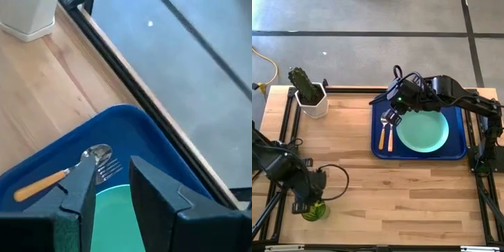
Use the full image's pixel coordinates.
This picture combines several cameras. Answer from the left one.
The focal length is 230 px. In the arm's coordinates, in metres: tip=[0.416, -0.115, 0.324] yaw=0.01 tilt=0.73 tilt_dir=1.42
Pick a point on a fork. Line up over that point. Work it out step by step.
Fork: pixel (109, 168)
Where the gripper would land: (73, 200)
Gap right in the picture: about 0.070 m
Gap up in the picture: about 0.060 m
Picture right, in the arm's axes = (cos(yaw), sin(yaw)) = (cos(0.01), sin(0.01)) = (1.000, 0.010)
Picture up, in the arm's axes = (-sin(yaw), cos(yaw)) = (-0.010, 1.000)
Move = gap right * picture right + gap up * picture up = 0.070 * (1.000, 0.010) + 0.060 * (-0.010, 1.000) = (0.069, 0.061) m
Target = tip + move = (0.416, -0.115) + (0.069, 0.061) = (0.485, -0.054) m
Distance to move = sqrt(0.069^2 + 0.061^2) = 0.092 m
Lined up to begin with (within 0.02 m)? 0.092 >= 0.02, so no
